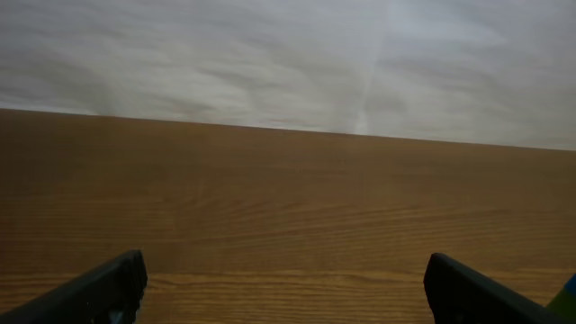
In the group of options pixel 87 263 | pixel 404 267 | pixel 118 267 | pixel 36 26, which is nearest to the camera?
pixel 118 267

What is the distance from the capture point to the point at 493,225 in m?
0.437

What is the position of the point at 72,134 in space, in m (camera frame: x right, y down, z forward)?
(-0.368, -0.050, 0.510)

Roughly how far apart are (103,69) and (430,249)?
24.74 inches

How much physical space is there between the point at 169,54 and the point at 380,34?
0.410m

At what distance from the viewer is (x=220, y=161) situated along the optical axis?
497mm

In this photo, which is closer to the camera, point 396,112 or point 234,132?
point 234,132

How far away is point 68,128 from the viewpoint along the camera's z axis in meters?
0.528

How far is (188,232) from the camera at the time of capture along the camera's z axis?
0.344 m

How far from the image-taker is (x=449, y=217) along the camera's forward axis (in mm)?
439

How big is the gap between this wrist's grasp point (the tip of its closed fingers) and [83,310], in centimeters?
5.5

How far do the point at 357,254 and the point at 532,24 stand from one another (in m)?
0.621

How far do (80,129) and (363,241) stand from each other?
0.524 meters

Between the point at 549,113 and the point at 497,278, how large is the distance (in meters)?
0.598

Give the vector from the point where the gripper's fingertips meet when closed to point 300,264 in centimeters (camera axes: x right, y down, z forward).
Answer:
(2.0, 7.8, 22.9)

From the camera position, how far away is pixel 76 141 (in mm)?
489

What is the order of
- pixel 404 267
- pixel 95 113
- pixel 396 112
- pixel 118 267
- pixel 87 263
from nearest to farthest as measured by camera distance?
pixel 118 267, pixel 87 263, pixel 404 267, pixel 95 113, pixel 396 112

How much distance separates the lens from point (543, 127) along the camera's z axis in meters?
0.726

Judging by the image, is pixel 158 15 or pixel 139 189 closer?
pixel 139 189

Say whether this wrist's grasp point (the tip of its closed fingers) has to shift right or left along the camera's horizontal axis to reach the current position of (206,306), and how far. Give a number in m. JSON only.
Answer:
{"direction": "left", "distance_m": 0.069}

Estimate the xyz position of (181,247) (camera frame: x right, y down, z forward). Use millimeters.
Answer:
(-112, 94, 324)

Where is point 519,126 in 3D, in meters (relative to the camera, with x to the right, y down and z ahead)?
(0.591, -0.090, 0.717)

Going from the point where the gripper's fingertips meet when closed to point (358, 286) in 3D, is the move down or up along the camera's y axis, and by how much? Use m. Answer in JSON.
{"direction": "down", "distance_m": 0.096}

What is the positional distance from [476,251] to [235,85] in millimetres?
496

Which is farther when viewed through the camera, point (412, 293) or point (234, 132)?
point (234, 132)

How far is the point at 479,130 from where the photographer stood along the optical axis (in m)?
0.712

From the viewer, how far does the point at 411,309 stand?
0.958 feet
